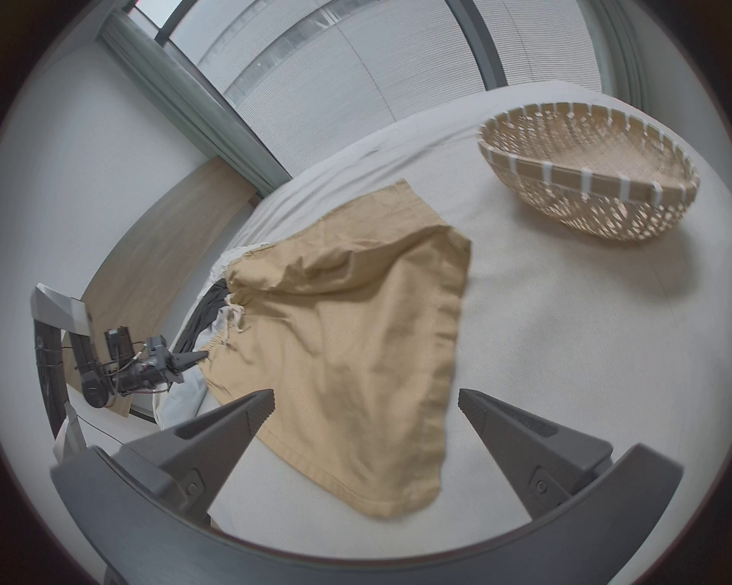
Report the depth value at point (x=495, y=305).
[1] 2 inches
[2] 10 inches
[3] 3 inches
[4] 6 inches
4
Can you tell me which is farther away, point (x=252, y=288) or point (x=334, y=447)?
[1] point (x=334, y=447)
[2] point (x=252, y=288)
2
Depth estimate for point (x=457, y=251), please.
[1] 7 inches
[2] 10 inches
1
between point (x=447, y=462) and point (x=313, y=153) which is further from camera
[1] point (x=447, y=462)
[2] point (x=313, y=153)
2
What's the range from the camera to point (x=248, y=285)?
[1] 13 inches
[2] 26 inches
1
